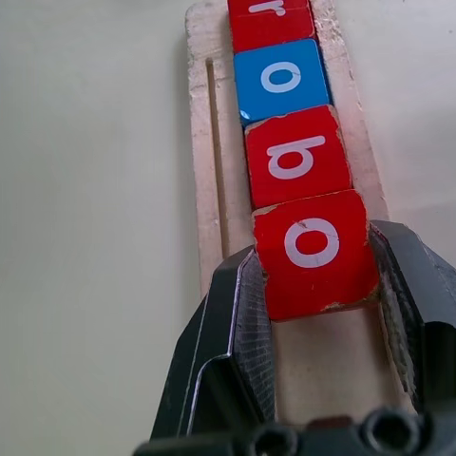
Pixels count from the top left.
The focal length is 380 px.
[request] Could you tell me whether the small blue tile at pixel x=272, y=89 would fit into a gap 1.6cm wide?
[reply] No
